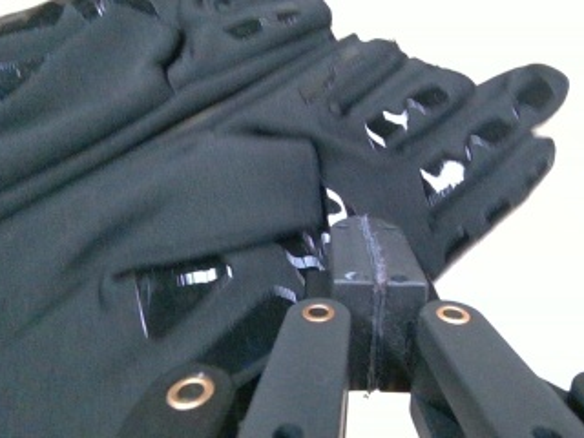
the surface at (238, 26) depth value (inches): 6.4
glove (x, y): (212, 183)
distance from camera to the surface at (309, 39) (inches): 6.4
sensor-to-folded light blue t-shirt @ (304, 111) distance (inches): No folded light blue t-shirt visible.
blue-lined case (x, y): No blue-lined case in this image.
